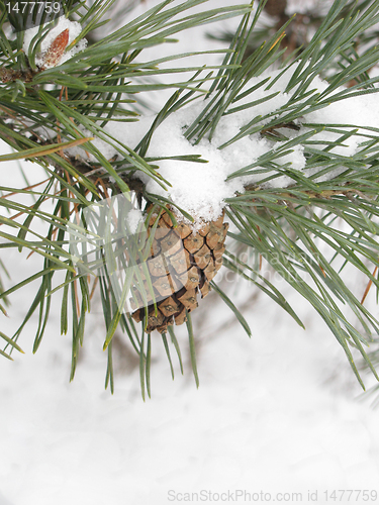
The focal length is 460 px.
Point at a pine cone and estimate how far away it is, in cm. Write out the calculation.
Pixel: (179, 269)
Edge pixels: (150, 331), (222, 213)
Apparent span = sqrt((222 - 150)^2 + (331 - 213)^2) = 138 px
Real span: about 5.3 cm
Distance = focal length * real span / apparent span = 460 * 5.3 / 138 = 17.7 cm
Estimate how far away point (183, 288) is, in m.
0.180
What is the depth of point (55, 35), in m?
0.152
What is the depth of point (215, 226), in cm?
17.8
